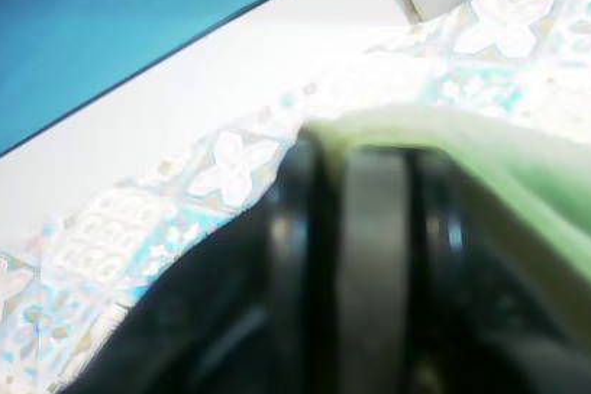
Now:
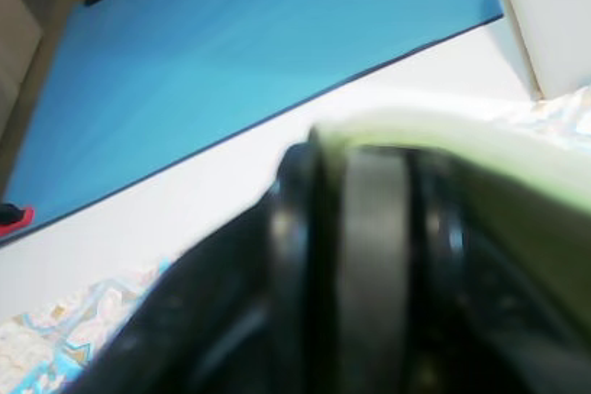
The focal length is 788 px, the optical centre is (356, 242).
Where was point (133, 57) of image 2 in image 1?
[10, 14]
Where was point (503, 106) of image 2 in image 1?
[384, 32]
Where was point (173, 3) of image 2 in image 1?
out of view
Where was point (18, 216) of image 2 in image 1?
out of view
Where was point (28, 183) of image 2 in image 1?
out of view
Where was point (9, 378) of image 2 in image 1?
out of view
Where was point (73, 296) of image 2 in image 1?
out of view
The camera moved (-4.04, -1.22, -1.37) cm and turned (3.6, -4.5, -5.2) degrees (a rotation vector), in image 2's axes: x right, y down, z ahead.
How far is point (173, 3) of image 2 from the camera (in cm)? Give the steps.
In image 1: out of view, so can't triangulate
Depth by eye: about 128.9 cm
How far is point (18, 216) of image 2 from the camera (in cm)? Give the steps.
In image 1: out of view, so can't triangulate
Depth by eye: about 97.1 cm
